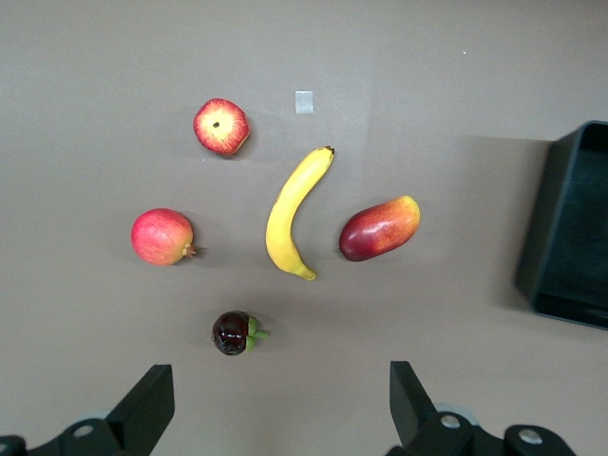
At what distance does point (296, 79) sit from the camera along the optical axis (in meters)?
0.50

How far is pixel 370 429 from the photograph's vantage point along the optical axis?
591 mm

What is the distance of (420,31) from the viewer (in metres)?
0.49

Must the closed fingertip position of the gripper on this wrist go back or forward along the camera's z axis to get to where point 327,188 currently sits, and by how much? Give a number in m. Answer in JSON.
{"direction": "forward", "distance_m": 0.363}

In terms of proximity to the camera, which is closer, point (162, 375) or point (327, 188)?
point (162, 375)

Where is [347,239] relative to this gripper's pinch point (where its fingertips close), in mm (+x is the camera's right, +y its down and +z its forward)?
(64, -52, 328)

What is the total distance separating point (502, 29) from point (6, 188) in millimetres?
728

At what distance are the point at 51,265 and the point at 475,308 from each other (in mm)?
641

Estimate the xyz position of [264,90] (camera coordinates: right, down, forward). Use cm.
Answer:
(-5.8, -19.5, 50.5)

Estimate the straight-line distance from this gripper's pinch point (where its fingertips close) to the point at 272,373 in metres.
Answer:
0.44

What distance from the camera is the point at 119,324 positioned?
1.841 feet

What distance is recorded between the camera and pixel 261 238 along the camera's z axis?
0.54 m

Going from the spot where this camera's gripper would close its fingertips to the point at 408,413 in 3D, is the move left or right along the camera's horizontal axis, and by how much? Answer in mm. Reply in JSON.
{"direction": "right", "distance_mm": 44}

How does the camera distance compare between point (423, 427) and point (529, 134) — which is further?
point (529, 134)

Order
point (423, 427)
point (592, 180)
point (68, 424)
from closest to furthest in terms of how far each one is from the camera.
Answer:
point (423, 427)
point (592, 180)
point (68, 424)

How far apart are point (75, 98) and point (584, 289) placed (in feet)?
2.58

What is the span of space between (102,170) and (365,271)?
1.334 feet

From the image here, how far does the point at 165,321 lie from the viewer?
1.838ft

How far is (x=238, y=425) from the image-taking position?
0.59 metres

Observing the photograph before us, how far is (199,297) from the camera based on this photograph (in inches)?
21.80

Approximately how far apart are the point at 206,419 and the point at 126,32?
1.917ft

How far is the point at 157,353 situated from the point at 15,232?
274 millimetres

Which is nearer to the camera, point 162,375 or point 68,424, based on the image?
point 162,375

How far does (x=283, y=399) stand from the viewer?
58.2 cm

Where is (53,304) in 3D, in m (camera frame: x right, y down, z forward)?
(-0.386, 0.110, 0.556)

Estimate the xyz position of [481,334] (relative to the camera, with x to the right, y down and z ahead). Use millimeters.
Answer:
(268, 158, 563)

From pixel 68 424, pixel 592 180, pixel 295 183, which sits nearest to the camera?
pixel 295 183
